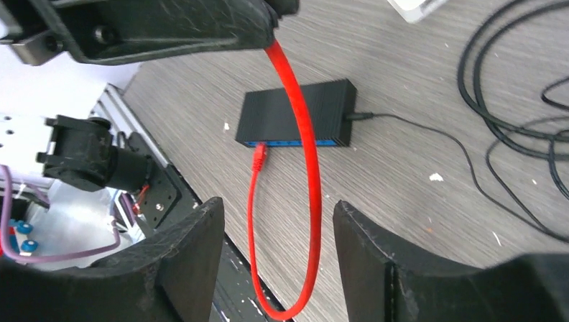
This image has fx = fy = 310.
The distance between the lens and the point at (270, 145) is 14.6 inches.
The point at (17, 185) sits 26.0 inches from the camera.
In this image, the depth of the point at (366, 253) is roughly 3.6 inches.
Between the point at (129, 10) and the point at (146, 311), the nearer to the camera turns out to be the point at (146, 311).
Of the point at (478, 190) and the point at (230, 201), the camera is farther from the point at (230, 201).
